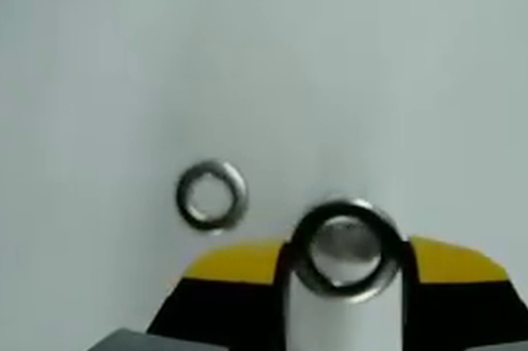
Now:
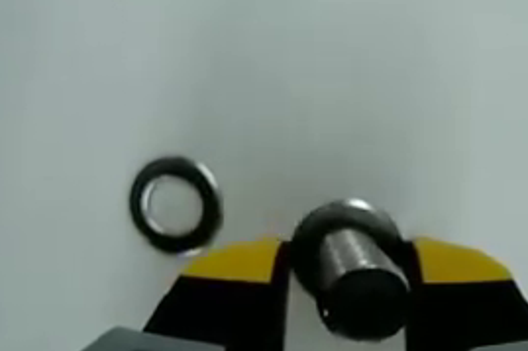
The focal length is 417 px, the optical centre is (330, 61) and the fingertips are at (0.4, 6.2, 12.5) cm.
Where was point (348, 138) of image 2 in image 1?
[340, 152]
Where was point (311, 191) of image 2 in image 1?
[314, 192]
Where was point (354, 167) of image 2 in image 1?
[345, 172]
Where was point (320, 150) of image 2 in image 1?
[319, 159]
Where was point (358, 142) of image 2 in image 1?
[347, 155]
